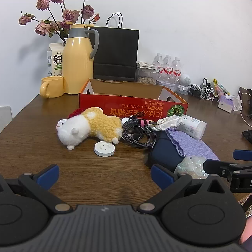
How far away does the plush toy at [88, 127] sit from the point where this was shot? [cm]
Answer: 29.8
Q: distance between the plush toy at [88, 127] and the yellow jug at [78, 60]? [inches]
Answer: 14.7
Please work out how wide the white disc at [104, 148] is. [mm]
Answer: 42
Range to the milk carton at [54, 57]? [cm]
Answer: 59.1
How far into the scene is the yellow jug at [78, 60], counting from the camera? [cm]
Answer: 53.5
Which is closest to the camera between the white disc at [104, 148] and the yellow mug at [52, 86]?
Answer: white disc
